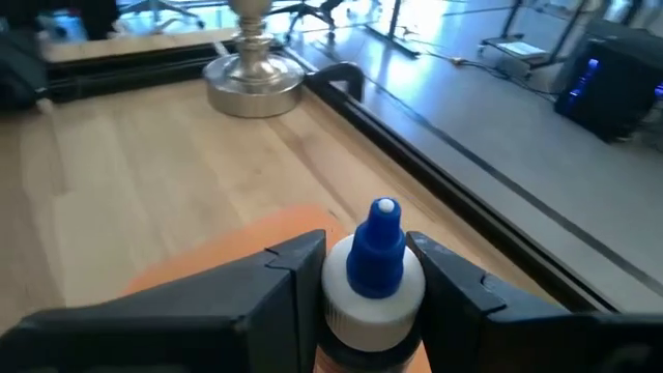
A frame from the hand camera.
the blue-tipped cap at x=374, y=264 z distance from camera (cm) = 7.6
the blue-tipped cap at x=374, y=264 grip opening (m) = 0.012
